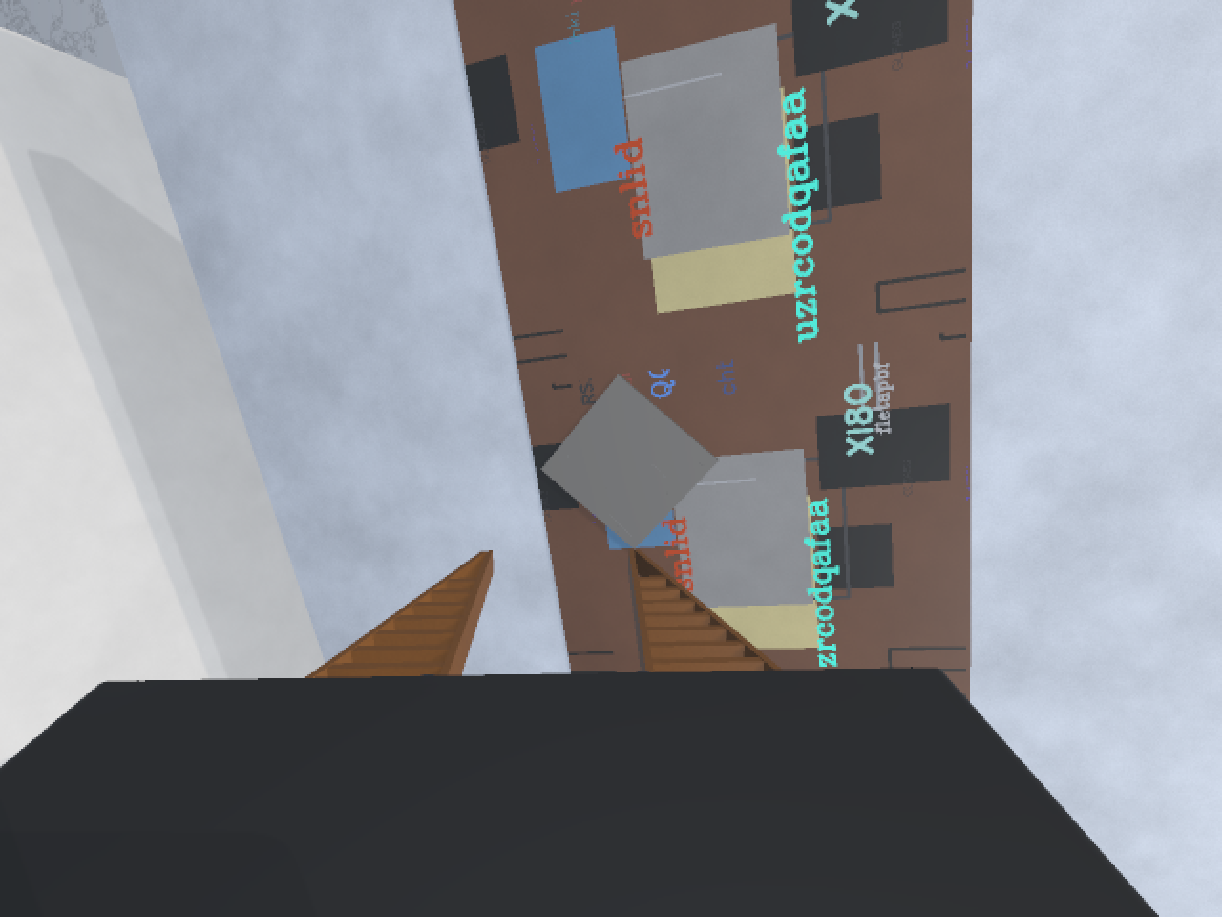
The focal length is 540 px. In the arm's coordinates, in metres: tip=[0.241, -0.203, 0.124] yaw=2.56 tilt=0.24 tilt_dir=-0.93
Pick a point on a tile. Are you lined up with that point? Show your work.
Tile: pixel (629, 463)
Going straight down, the gripper lands at: (634, 450)
Error right in the image ≈ -0.002 m
Error up in the image ≈ -0.007 m
Image right, in the arm's axes = (cos(yaw), sin(yaw)) = (cos(2.56), sin(2.56)) = (-0.836, 0.549)
Image up, in the arm's axes = (-sin(yaw), cos(yaw)) = (-0.549, -0.836)
Move = error right × image right + error up × image up = -0.002 × (-0.836, 0.549) + (-0.007) × (-0.549, -0.836) = (0.006, 0.005) m
Target = tip + move = (0.241, -0.203) + (0.006, 0.005) = (0.247, -0.198) m
Length of the move = √(0.006² + 0.005²) = 0.008 m
Lined up (within 0.02 m)? 0.008 < 0.02, so yes
